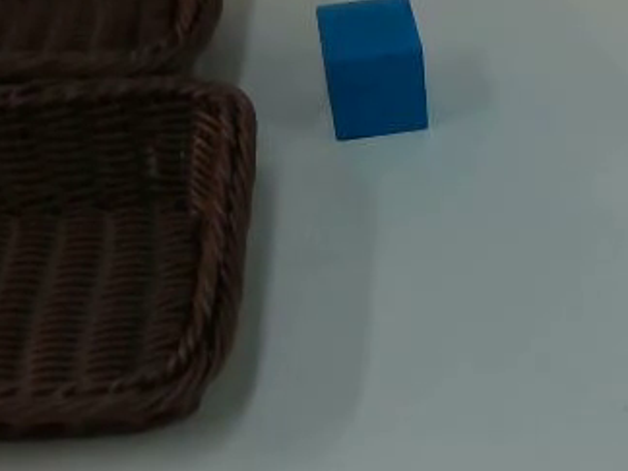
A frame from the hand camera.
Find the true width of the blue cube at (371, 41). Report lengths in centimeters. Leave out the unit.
4.9
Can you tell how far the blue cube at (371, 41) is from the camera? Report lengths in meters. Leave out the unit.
0.586
